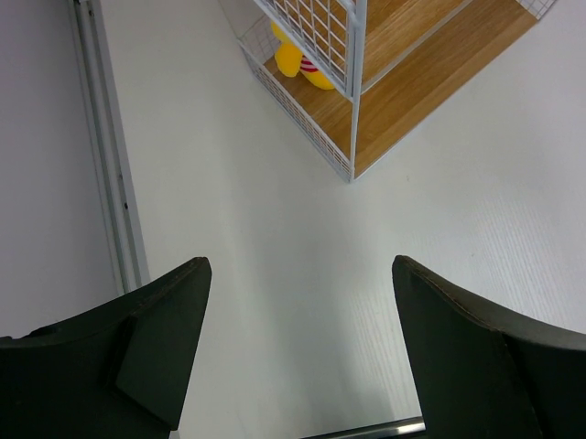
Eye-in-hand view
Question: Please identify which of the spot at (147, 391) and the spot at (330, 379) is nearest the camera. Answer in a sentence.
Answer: Of the spot at (147, 391) and the spot at (330, 379), the camera is closer to the spot at (147, 391).

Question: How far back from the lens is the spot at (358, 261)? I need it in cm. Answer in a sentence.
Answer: From the lens, the spot at (358, 261) is about 43.6 centimetres away.

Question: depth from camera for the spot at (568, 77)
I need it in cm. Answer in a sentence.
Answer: The spot at (568, 77) is at a depth of 42.3 centimetres.

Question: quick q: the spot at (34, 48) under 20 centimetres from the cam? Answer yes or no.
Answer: no

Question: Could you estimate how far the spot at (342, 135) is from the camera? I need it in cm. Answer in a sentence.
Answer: The camera is separated from the spot at (342, 135) by 44.0 centimetres.

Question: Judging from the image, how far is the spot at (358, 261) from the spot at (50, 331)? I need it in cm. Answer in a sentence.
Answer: The distance of the spot at (358, 261) from the spot at (50, 331) is about 38.4 centimetres.

